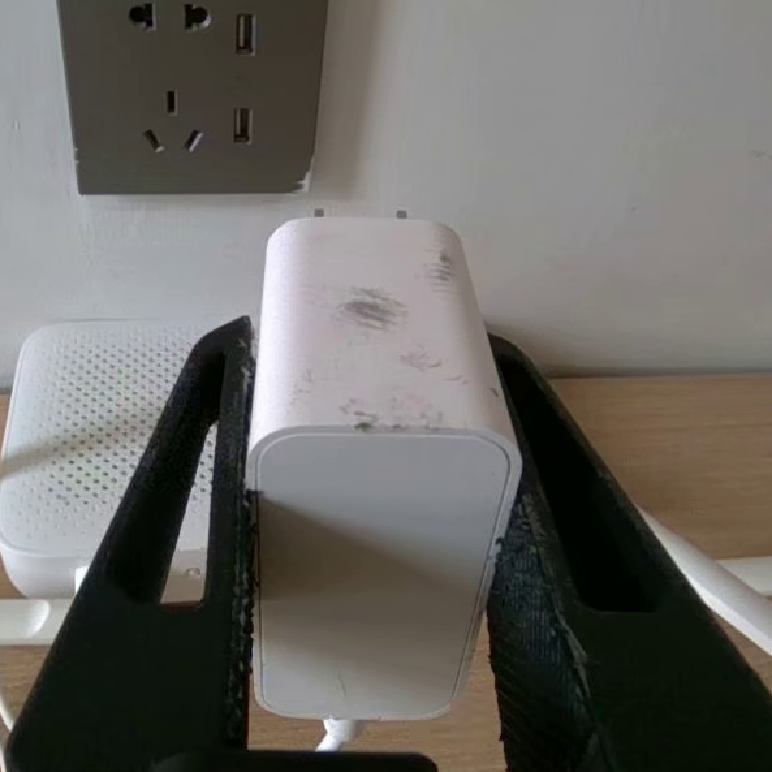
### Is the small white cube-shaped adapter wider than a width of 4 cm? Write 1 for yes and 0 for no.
0

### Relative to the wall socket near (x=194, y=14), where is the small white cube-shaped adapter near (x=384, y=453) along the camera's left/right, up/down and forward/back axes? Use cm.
right 3.9, down 12.7, back 17.8

